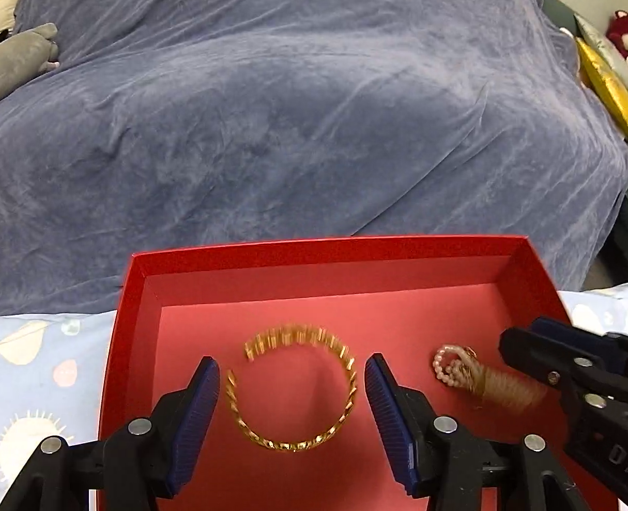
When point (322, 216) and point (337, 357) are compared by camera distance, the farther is point (322, 216).
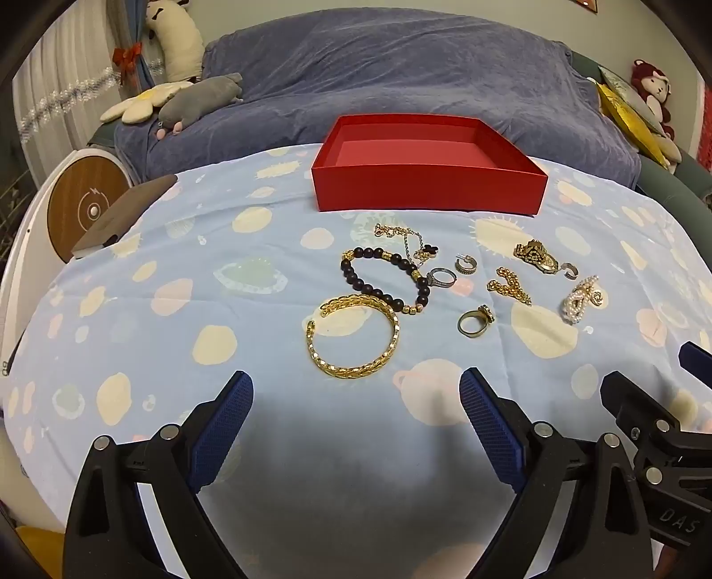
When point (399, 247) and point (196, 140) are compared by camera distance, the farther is point (196, 140).
